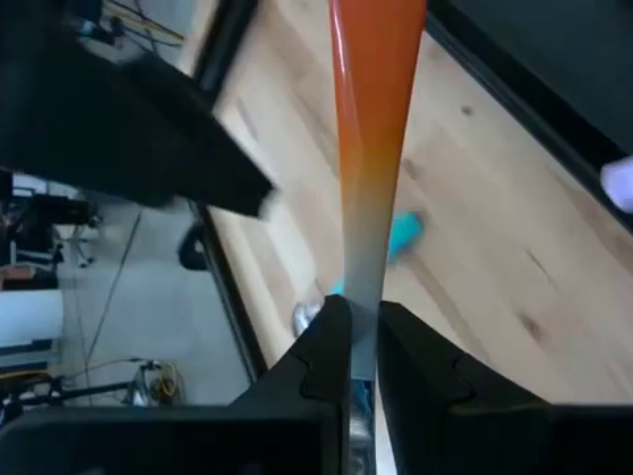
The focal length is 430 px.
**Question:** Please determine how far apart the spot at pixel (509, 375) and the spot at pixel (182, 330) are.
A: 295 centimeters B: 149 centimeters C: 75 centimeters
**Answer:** A

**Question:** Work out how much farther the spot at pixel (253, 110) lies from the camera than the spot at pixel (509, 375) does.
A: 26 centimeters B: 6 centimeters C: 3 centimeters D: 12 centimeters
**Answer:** A

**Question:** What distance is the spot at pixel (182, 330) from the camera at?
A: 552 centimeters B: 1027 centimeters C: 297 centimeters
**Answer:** C

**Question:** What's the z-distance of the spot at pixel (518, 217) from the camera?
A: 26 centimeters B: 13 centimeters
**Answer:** A

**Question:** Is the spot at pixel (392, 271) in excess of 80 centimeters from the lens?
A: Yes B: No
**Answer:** B

